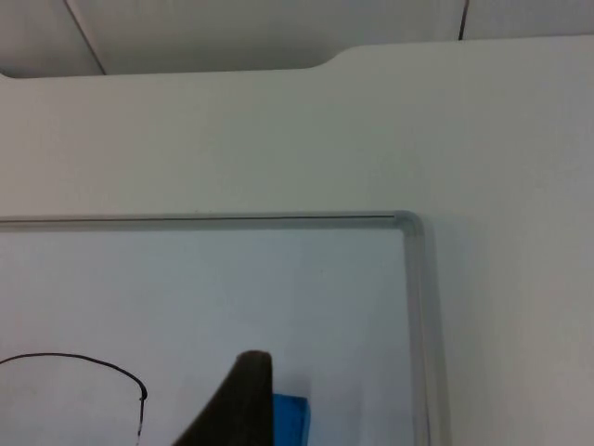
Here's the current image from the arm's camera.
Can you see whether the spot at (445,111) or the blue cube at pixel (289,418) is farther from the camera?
I'd go with the spot at (445,111).

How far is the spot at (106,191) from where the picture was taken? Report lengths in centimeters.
That's 54.3 cm.

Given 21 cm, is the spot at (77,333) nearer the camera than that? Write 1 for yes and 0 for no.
0

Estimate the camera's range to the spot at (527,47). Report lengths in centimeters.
Somewhere near 57.8 cm.

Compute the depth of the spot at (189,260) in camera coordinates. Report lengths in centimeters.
I'd estimate 49.1 cm.

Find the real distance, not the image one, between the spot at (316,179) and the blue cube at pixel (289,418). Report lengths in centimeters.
Straight line: 23.5 cm.

